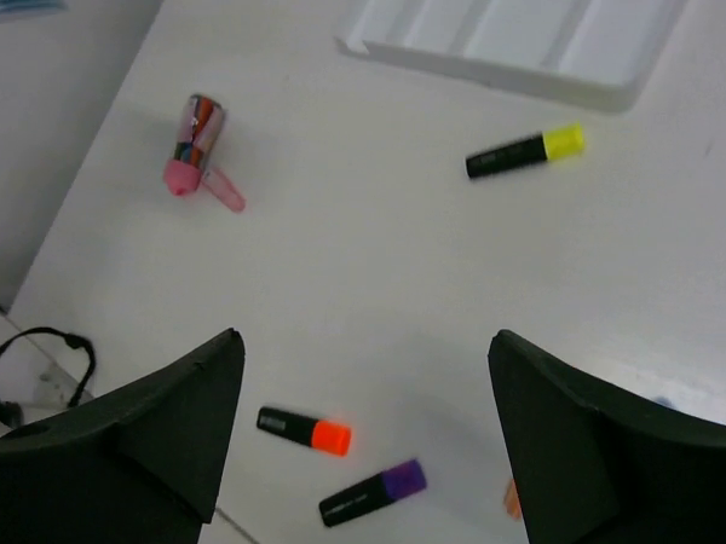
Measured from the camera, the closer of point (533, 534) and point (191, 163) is point (533, 534).
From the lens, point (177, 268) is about 615 mm away.
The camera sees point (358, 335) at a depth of 470 mm.
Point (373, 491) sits 409 mm from the camera.
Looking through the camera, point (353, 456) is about 440 mm away.
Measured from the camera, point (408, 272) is 463 mm away.
